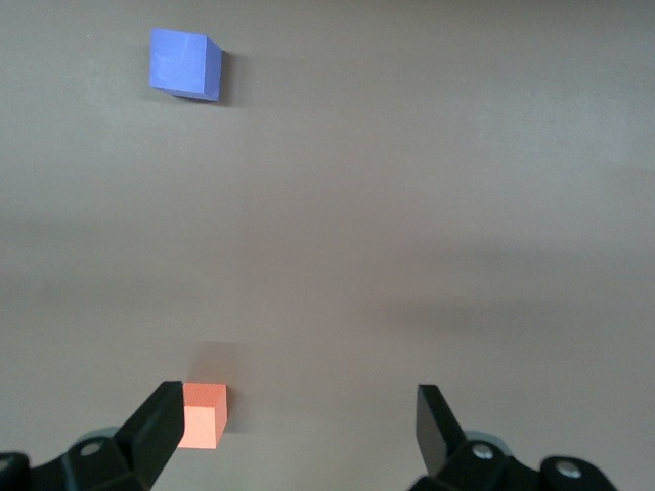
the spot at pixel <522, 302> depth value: 55.2 centimetres
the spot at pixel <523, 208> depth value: 52.3 centimetres
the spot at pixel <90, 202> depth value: 51.5 centimetres
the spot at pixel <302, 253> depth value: 53.3 centimetres
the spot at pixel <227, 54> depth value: 47.9 centimetres
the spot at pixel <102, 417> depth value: 58.5 centimetres
